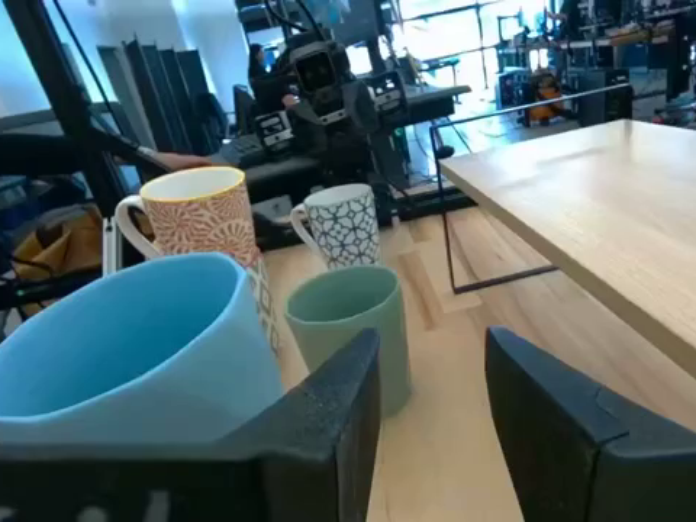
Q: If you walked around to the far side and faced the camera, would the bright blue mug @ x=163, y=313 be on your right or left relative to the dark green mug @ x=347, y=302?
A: right
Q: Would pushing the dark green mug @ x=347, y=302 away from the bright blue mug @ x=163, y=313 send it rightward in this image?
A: yes
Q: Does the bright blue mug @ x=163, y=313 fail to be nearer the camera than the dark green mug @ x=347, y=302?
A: no
